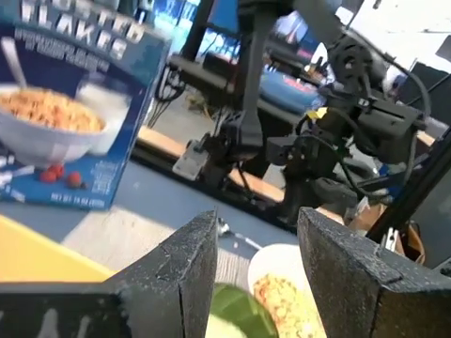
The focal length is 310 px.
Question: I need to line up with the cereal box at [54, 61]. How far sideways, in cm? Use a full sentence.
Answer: To line the gripper up with the cereal box at [54, 61], it needs to move 21.5 cm to the left.

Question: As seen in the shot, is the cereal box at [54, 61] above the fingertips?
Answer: Yep.

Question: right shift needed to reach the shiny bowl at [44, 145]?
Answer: Nope.

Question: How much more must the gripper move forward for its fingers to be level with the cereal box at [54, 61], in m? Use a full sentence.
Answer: Along the gripper's pointing direction, the cereal box at [54, 61] lies ahead of the fingertips by 0.272 m.

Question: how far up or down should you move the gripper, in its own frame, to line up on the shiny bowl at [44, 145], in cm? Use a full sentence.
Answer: The up/down offset of the shiny bowl at [44, 145] from the tool axis, in the gripper frame, is 4.3 cm down.

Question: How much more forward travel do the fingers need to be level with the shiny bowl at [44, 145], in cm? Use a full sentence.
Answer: The approach depth from the fingertips to the shiny bowl at [44, 145] is about 27.0 cm.

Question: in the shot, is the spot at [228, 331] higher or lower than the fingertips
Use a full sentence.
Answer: In the shot, the spot at [228, 331] appears lower than the fingertips.

